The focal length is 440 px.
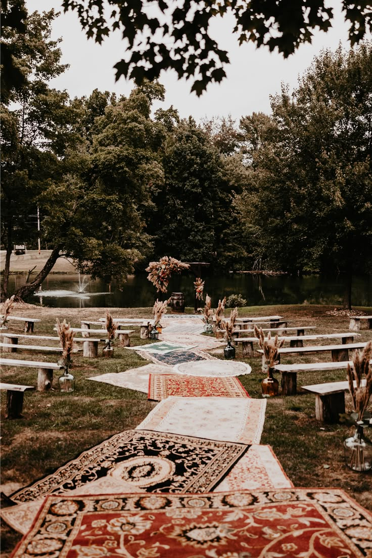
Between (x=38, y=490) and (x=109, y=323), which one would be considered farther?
(x=109, y=323)

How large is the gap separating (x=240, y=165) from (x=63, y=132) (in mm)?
27549

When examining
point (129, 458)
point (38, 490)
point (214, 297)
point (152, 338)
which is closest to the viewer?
point (38, 490)

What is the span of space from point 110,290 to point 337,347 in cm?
3149

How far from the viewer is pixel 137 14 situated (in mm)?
4918

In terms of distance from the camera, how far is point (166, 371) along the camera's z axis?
30.3 ft

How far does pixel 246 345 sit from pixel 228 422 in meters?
5.07

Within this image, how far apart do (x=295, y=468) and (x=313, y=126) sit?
17.6m

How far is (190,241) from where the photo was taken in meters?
45.4

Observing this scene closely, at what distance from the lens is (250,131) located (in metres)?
56.2

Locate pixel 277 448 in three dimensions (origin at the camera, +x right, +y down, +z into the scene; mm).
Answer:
(1078, 1999, 5188)

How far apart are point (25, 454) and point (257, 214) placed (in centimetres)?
1794

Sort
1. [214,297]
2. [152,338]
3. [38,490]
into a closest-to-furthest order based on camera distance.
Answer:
1. [38,490]
2. [152,338]
3. [214,297]

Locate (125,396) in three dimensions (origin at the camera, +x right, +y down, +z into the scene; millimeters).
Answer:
(-1012, 1945, 7293)

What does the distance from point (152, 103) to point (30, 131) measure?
8540mm

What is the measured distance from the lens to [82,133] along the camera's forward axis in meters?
39.5

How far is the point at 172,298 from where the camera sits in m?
21.2

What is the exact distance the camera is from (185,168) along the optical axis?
4506 centimetres

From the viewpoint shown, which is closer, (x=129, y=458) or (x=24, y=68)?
(x=129, y=458)

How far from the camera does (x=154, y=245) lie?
45094 mm

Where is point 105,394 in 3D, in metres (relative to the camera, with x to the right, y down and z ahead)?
(-1.34, 1.93, 7.32)

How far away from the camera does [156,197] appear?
4562 centimetres

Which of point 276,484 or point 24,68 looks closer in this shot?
point 276,484
